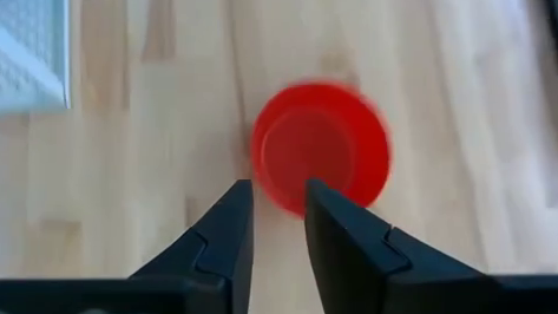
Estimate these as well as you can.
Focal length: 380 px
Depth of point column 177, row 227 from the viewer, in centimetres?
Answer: 33.1
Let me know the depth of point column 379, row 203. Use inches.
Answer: 14.6
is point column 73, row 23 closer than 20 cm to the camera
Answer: no
